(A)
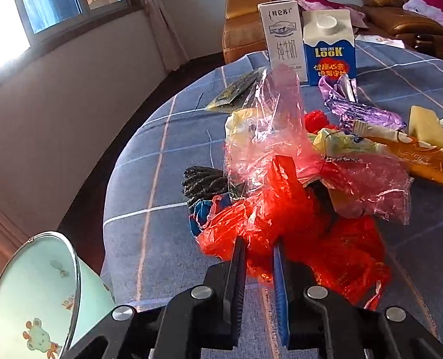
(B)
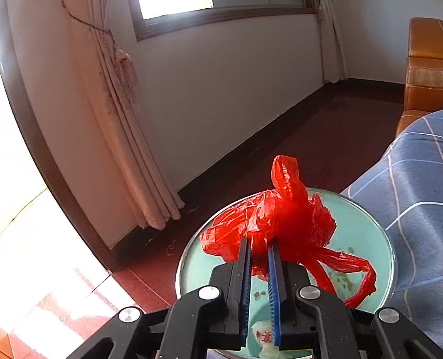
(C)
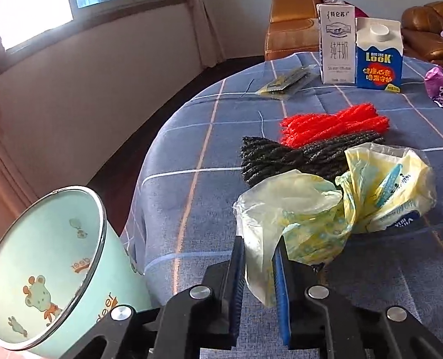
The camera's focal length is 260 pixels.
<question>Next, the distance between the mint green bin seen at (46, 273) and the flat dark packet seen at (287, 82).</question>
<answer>47.0 cm</answer>
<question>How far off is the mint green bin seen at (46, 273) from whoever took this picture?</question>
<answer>31.2 cm</answer>
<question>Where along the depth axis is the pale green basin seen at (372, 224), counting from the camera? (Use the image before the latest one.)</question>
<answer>23.7 cm</answer>
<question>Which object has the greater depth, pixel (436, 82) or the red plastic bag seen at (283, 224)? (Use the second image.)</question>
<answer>pixel (436, 82)</answer>
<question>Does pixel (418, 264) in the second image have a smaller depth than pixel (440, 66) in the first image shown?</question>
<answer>yes</answer>
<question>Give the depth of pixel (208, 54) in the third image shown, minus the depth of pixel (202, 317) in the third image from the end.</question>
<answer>228.1 cm</answer>
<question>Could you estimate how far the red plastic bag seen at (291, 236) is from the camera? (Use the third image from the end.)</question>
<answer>11.7 cm</answer>
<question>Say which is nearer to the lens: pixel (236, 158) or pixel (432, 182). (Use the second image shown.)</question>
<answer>pixel (432, 182)</answer>
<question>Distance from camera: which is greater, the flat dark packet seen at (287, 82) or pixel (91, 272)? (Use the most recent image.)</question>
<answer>the flat dark packet seen at (287, 82)</answer>
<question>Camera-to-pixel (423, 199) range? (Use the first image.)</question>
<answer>15.6 cm</answer>
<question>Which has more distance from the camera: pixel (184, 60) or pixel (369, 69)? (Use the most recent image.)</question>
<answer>pixel (184, 60)</answer>
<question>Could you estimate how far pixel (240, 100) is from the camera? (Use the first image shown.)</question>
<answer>35.4 cm</answer>
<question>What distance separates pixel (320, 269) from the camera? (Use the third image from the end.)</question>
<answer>12.1 cm</answer>
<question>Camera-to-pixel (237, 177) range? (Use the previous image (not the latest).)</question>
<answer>149.6 cm</answer>
